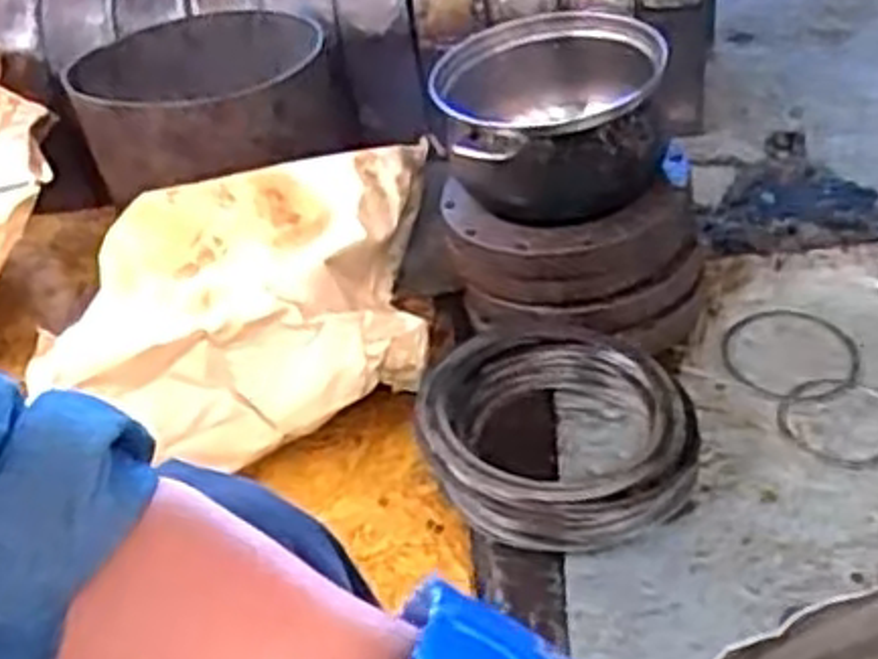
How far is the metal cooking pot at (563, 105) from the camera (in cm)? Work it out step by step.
Opposite edges: (435, 118), (666, 118)
True span ≈ 22.9 cm
Apparent span = 666 - 435 = 231 px
Focal length ≈ 1140 px
Distance from the camera = focal length · true span / apparent span = 1140 · 22.9 / 231 = 113.0 cm
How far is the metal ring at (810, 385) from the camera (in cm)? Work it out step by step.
Opposite edges: (719, 356), (861, 356)
True span ≈ 13.9 cm
Apparent span = 861 - 719 = 142 px
Distance from the camera = focal length · true span / apparent span = 1140 · 13.9 / 142 = 111.6 cm
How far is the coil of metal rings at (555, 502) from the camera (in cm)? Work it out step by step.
Opposite edges: (417, 440), (700, 440)
True span ≈ 24.4 cm
Apparent span = 700 - 417 = 283 px
Distance from the camera = focal length · true span / apparent span = 1140 · 24.4 / 283 = 98.3 cm
